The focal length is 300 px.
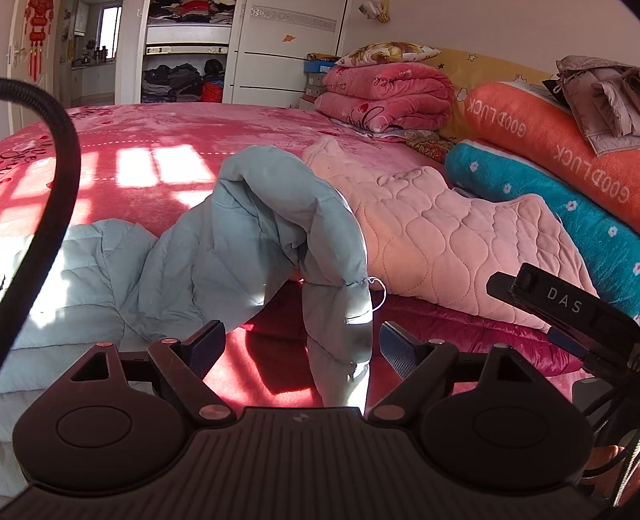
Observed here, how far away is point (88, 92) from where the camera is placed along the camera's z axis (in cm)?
332.3

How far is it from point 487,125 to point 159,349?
76.4 centimetres

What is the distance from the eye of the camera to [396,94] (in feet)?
3.296

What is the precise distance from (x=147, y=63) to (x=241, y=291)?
7.668ft

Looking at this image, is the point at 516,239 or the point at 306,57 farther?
the point at 306,57

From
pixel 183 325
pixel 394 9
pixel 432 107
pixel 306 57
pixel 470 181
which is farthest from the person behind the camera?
pixel 306 57

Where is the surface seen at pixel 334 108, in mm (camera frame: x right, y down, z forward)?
(71, -681, 1246)

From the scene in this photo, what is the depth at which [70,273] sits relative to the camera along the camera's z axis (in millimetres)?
212

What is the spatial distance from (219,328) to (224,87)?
2283 mm

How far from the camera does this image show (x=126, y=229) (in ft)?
0.914

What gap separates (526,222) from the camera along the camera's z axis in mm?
355

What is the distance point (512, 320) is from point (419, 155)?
2.794ft

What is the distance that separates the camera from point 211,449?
48 millimetres

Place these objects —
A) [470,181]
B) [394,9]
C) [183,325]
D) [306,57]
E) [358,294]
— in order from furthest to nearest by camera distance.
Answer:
[306,57] > [394,9] > [470,181] > [183,325] > [358,294]

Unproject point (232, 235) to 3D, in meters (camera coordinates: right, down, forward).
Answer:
(-0.062, -0.017, 0.208)

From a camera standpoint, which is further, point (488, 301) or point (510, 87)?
point (510, 87)

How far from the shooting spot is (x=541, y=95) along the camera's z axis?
1.589ft

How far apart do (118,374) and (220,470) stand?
43 mm

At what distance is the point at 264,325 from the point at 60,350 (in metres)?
0.175

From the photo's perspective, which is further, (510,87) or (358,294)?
(510,87)

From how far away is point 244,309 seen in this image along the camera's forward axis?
0.715 feet

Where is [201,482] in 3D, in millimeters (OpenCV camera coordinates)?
(-20, 39, 40)

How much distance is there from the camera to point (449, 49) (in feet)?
3.649
